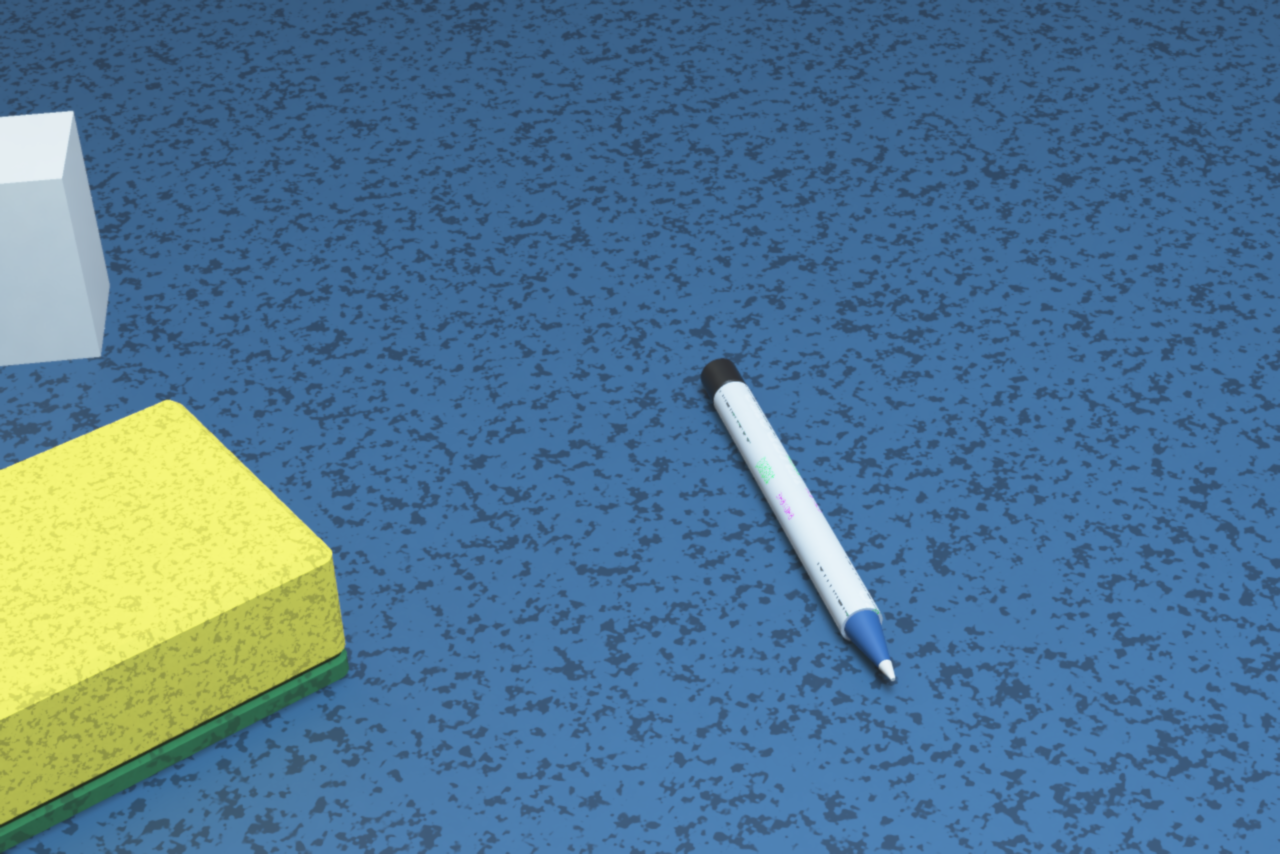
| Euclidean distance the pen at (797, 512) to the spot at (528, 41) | 26 centimetres. |
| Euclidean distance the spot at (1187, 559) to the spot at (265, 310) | 24 centimetres. |
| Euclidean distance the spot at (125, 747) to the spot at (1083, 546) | 21 centimetres. |
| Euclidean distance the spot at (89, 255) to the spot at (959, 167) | 24 centimetres. |
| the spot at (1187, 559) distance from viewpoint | 48 centimetres. |
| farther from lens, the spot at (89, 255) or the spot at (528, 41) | The spot at (528, 41). |
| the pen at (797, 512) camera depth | 48 centimetres. |
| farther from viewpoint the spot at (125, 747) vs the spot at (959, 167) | The spot at (959, 167). |
